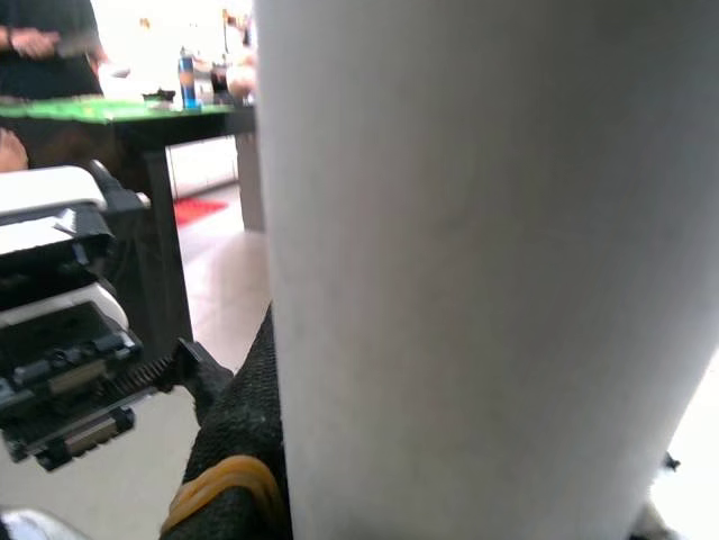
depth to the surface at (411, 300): 1.9 inches
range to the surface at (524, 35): 1.6 inches
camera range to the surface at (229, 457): 2.5 inches
